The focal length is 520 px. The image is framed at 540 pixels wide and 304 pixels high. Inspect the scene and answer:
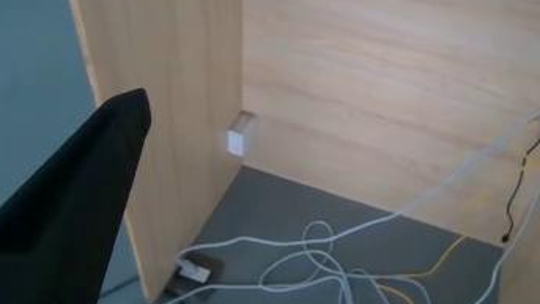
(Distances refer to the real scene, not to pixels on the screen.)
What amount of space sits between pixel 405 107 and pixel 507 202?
0.339 m

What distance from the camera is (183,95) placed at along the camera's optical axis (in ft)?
3.221

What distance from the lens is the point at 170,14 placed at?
2.786 ft

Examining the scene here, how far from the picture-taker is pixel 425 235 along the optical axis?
1269 mm

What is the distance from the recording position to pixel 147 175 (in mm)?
955

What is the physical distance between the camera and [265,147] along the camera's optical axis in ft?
4.397

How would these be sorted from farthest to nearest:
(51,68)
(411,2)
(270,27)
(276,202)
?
(51,68) > (276,202) > (270,27) > (411,2)

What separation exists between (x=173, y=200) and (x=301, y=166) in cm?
37.4

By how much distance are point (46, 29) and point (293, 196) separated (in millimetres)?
1021

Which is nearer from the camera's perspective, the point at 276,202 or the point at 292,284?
the point at 292,284

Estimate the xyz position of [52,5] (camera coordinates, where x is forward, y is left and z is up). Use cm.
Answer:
(182.8, 73.3, 50.0)

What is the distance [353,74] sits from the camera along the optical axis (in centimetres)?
108.9

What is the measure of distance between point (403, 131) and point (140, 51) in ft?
1.990

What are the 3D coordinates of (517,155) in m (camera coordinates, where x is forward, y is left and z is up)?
(1.064, -0.531, -0.009)

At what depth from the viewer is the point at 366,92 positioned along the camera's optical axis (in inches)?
43.53

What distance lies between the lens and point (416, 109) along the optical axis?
1.084m

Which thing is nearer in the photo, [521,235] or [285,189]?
[521,235]
